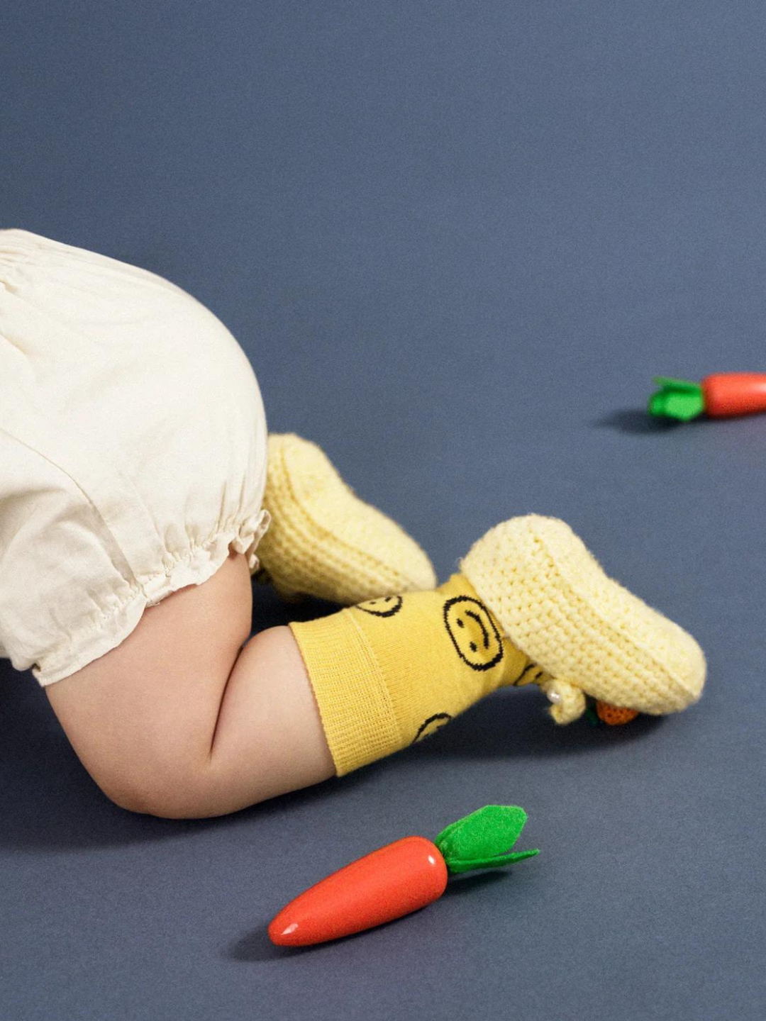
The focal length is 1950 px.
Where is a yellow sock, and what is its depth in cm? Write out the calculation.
Location: (404, 668)
Edge pixels: (317, 700), (501, 633)
Apparent size = √((501 − 317)² + (700 − 633)²) = 196 px
Physical size ≈ 8.4 cm
Depth = focal length × physical size ÷ apparent size = 1950 × 8.4 ÷ 196 = 83.6 cm
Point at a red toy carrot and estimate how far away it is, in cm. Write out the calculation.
Location: (399, 878)
Edge pixels: (269, 937), (526, 819)
Apparent size = √((526 − 269)² + (937 − 819)²) = 283 px
Physical size ≈ 11.0 cm
Depth = focal length × physical size ÷ apparent size = 1950 × 11.0 ÷ 283 = 75.8 cm
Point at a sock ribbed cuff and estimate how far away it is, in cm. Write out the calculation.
Location: (347, 690)
Edge pixels: (323, 617), (372, 760)
Apparent size = √((372 − 323)² + (760 − 617)²) = 151 px
Physical size ≈ 6.3 cm
Depth = focal length × physical size ÷ apparent size = 1950 × 6.3 ÷ 151 = 81.4 cm
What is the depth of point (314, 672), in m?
0.818
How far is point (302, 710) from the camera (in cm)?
81.1
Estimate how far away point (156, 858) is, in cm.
80.6
